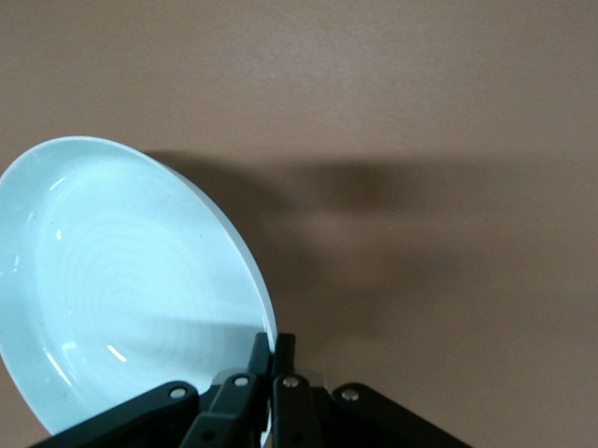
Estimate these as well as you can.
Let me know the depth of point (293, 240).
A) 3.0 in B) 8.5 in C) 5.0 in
B)
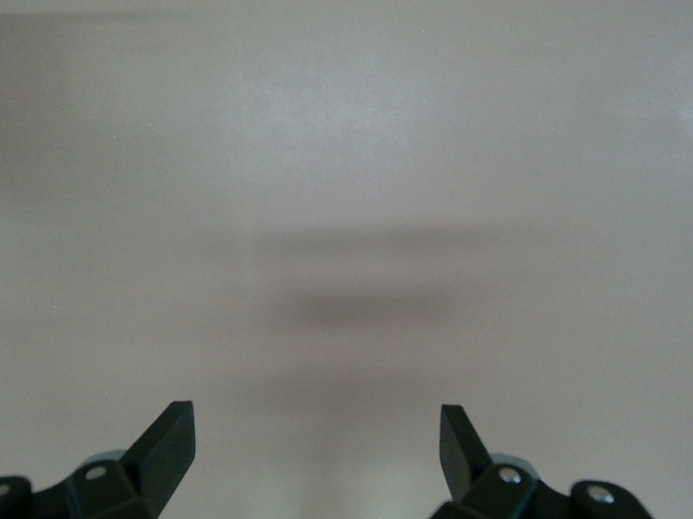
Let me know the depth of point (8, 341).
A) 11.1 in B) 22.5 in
B)
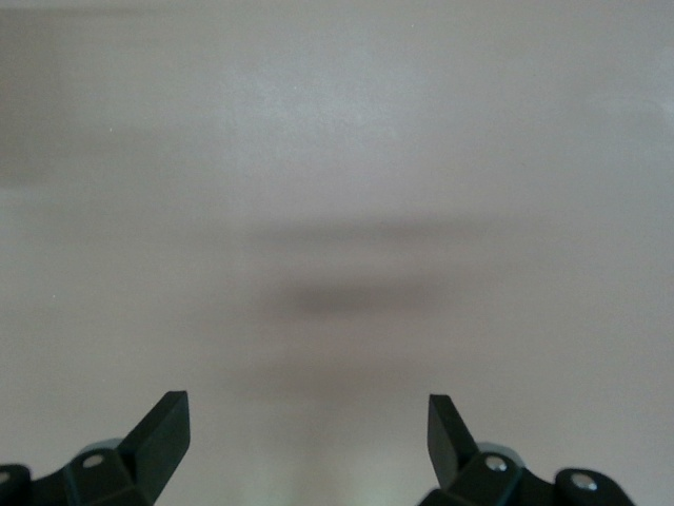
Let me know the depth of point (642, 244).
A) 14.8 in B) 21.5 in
B)
